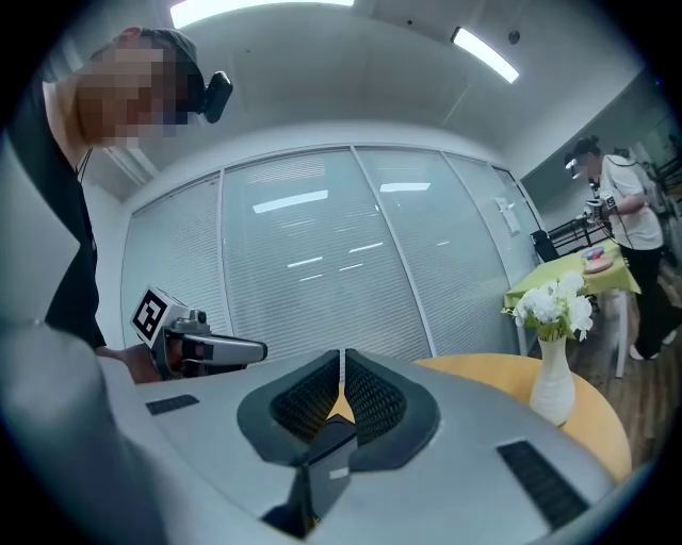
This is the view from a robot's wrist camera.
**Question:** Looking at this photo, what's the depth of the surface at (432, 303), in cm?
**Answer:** From the lens, the surface at (432, 303) is about 96.3 cm away.

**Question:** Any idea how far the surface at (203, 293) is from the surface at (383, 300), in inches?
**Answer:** The real-world distance between the surface at (203, 293) and the surface at (383, 300) is approximately 43.1 in.

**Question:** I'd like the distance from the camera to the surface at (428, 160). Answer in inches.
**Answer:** The distance from the camera to the surface at (428, 160) is 53.1 in.

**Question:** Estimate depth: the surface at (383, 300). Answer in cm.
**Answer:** From the lens, the surface at (383, 300) is about 93.2 cm away.

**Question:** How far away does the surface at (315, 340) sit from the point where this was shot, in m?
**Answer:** In camera coordinates, the surface at (315, 340) has a depth of 0.829 m.

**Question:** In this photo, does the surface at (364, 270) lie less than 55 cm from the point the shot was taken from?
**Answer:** No

